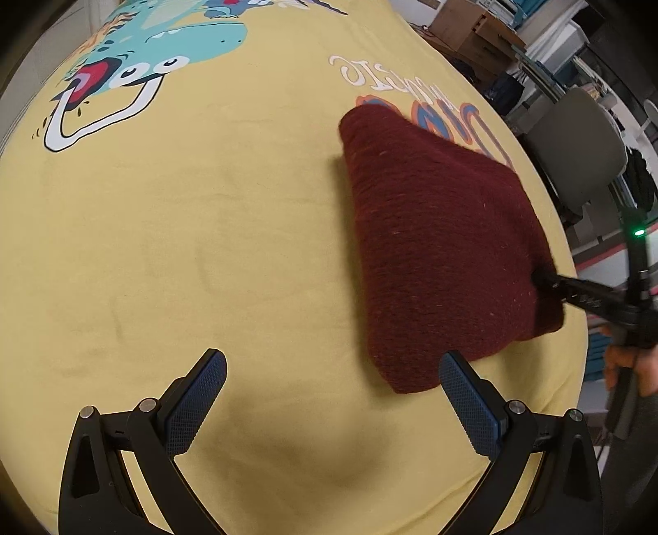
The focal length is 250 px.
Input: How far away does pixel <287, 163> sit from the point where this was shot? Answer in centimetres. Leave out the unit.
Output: 22.9
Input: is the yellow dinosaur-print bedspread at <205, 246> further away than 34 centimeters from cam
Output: no
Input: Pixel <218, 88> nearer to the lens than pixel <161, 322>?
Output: no
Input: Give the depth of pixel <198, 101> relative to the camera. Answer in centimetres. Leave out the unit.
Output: 22.9
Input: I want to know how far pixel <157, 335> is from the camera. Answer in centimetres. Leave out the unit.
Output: 16.1
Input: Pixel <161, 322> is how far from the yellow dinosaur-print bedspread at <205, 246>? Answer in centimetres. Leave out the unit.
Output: 7.2
